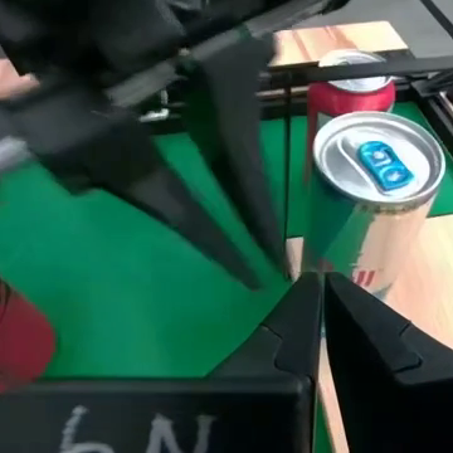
Input: Determine the vertical component, in the gripper camera image, of the Red Bull can @ (380, 159)'s offset from the gripper's pointing line. (in m)
Output: 0.024 up
Input: The Red Bull can @ (380, 159) is on the left or the right of the end effector?
Output: right
Input: tcp to the Red Bull can @ (380, 159) along the approach axis, how far
(in m) Just the number.
Output: 0.063
